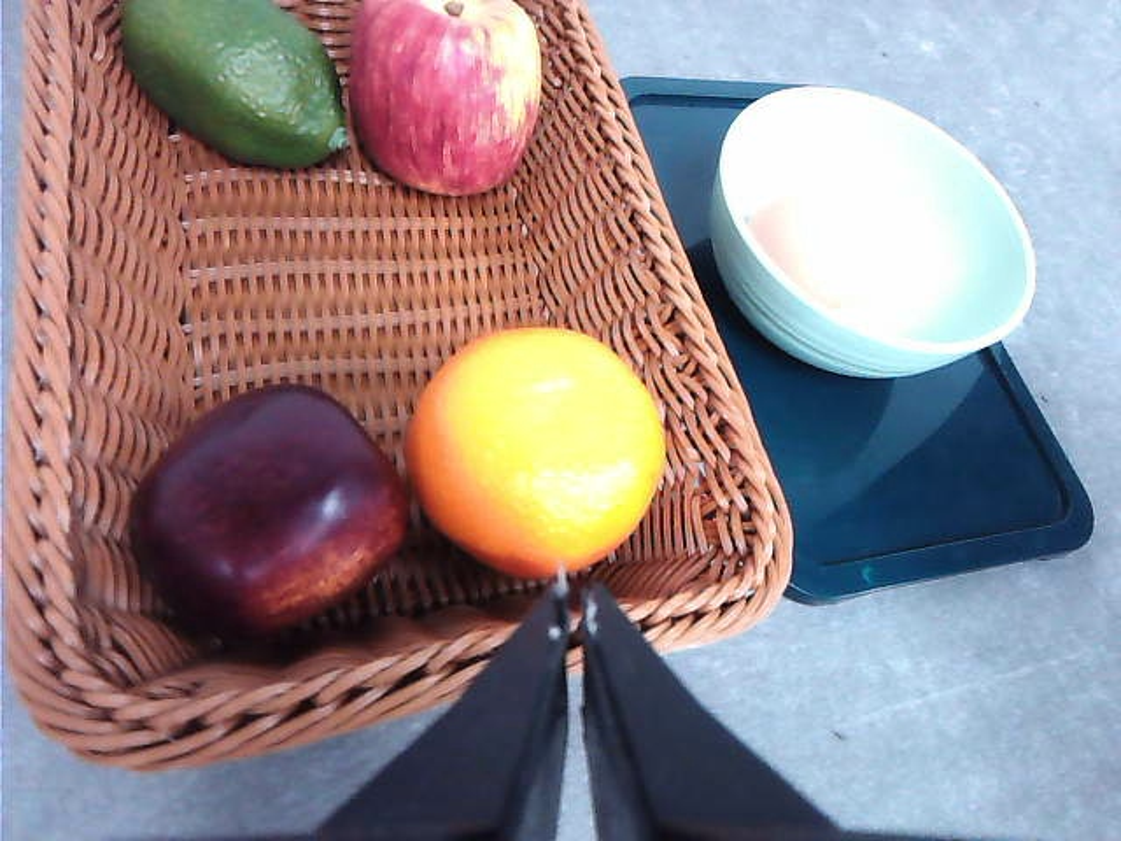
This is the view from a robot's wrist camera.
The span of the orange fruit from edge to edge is 73 mm.
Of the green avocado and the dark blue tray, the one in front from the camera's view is the green avocado.
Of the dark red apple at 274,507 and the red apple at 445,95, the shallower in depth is the dark red apple.
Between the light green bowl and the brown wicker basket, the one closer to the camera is the brown wicker basket.
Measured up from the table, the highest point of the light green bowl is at 61 mm.
